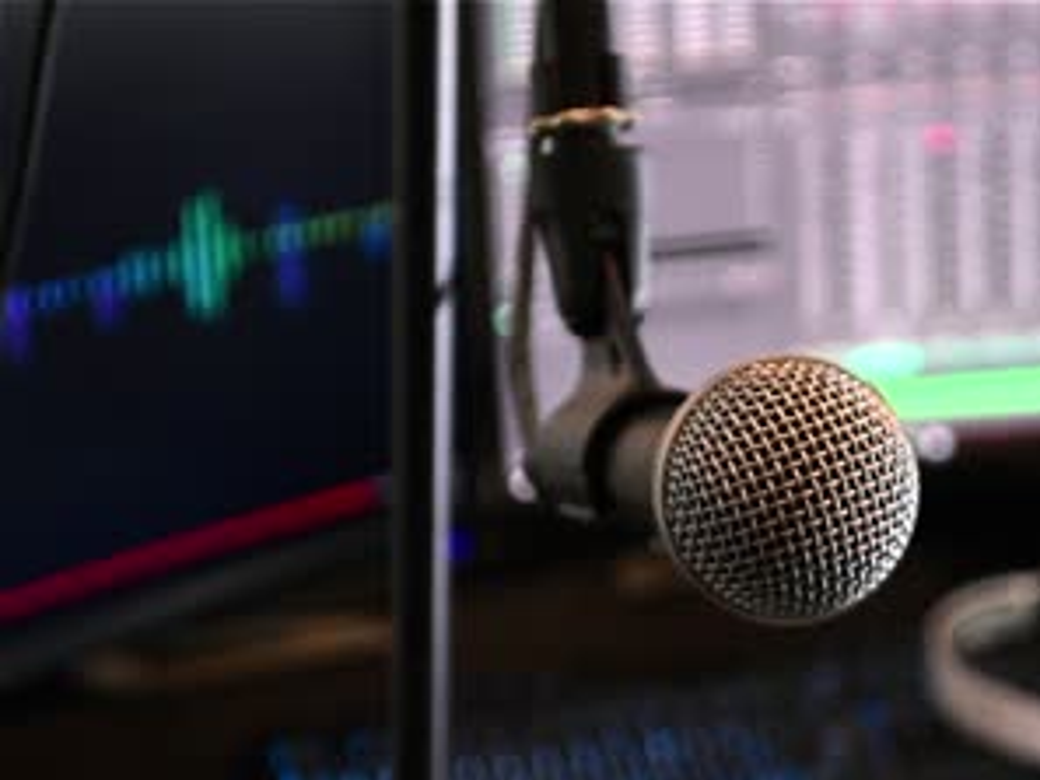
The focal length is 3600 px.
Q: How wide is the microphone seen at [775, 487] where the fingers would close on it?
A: 5.2 cm
